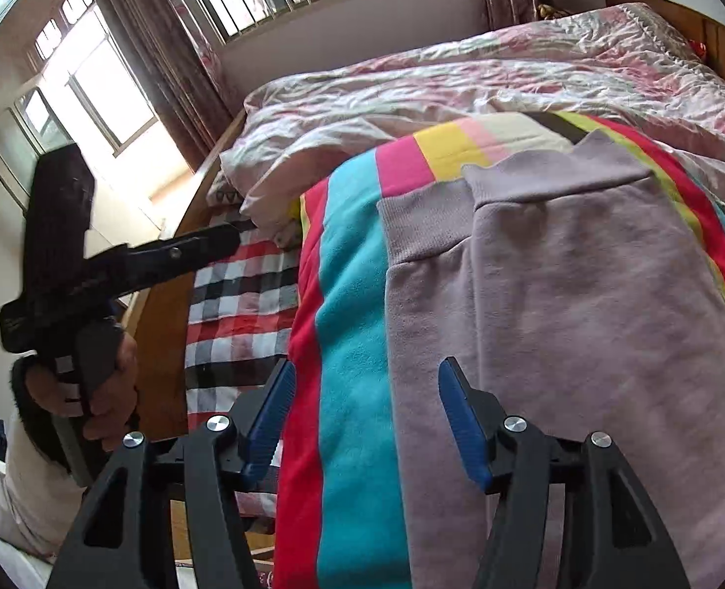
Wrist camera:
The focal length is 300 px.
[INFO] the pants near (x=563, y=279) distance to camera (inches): 4.9
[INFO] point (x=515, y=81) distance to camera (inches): 24.1
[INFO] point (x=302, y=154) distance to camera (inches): 19.0
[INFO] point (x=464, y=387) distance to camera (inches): 3.7
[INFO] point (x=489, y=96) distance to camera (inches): 17.6
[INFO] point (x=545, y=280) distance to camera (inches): 5.0
